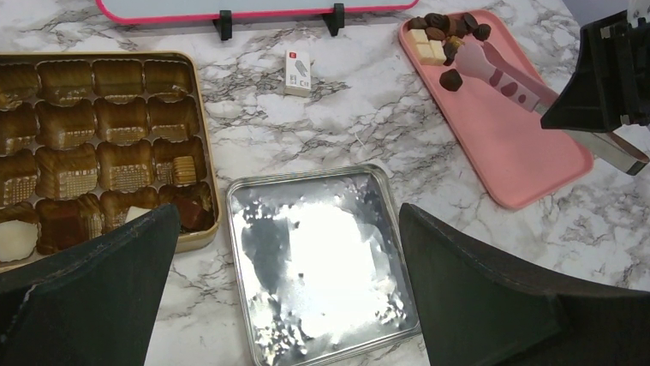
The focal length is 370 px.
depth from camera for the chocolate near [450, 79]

That's 51.5 centimeters.

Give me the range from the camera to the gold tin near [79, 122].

Roughly 33.0 centimeters.

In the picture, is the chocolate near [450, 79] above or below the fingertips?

In the picture, the chocolate near [450, 79] is above the fingertips.

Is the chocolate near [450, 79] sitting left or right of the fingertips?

right

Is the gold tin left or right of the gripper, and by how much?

19.5 centimeters left, approximately.

